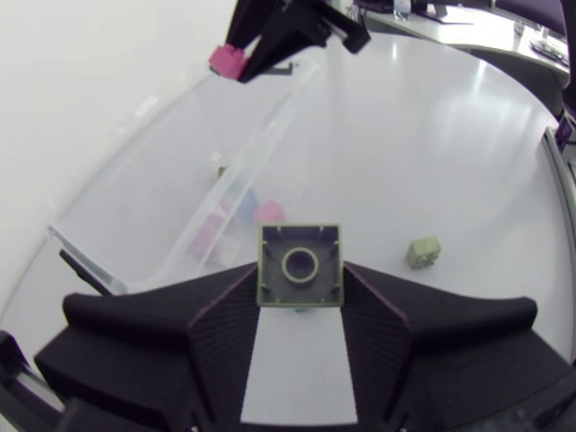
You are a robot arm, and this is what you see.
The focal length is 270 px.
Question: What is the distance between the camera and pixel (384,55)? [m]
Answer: 0.661

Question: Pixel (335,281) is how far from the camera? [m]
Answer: 0.093

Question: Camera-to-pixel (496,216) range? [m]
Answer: 0.303

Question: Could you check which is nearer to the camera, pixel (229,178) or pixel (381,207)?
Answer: pixel (229,178)

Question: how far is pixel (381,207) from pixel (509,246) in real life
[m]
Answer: 0.193

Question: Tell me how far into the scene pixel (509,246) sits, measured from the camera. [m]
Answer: 0.272

